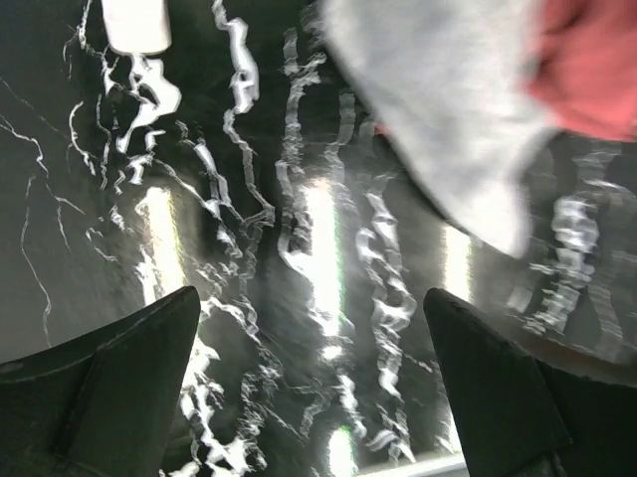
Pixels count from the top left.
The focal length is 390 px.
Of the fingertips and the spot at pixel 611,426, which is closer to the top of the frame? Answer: The fingertips.
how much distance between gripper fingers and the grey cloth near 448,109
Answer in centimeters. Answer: Approx. 13.3 centimeters.
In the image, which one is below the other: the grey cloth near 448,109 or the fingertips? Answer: The fingertips.
